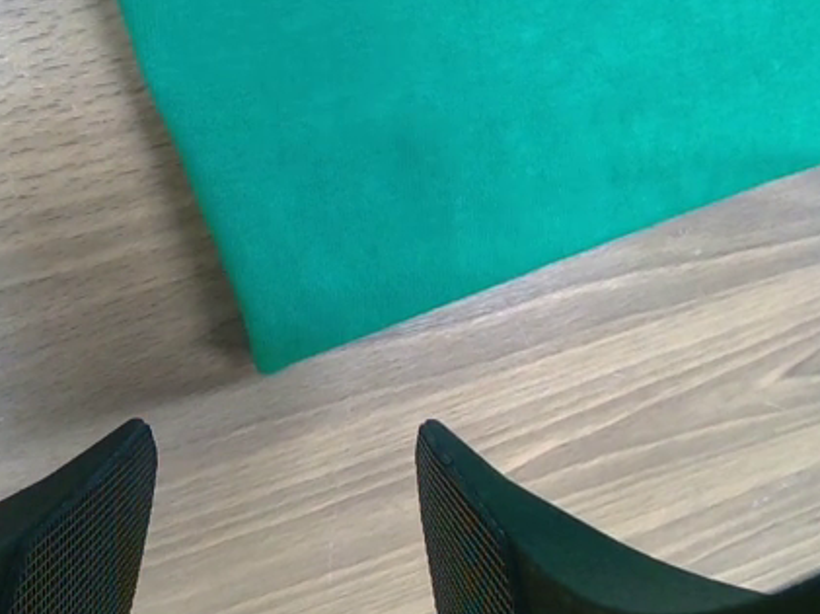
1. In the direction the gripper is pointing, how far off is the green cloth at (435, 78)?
0.044 metres
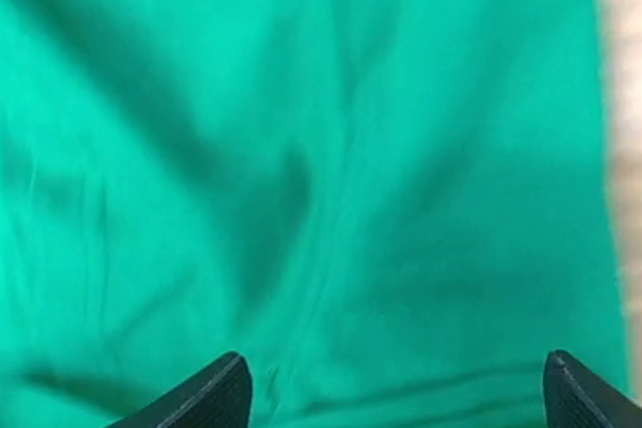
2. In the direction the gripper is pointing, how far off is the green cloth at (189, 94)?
0.086 metres
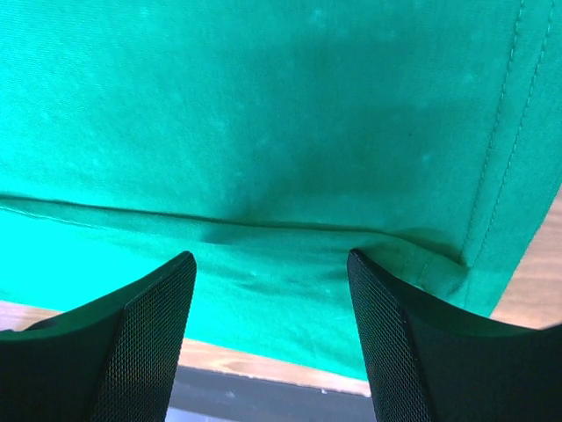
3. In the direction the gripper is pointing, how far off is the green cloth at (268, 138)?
0.018 metres
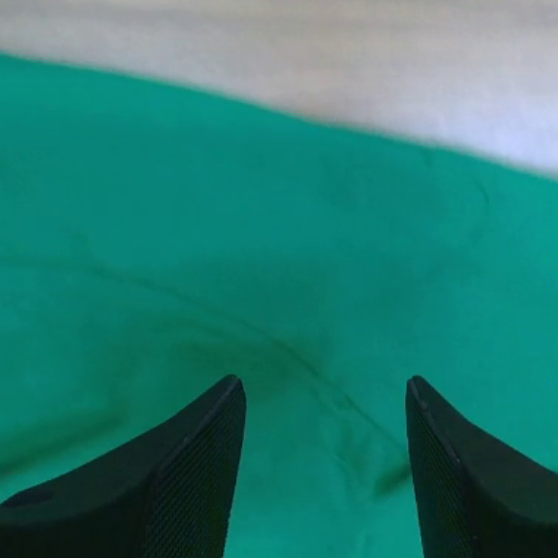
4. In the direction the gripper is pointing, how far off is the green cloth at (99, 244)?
0.054 metres
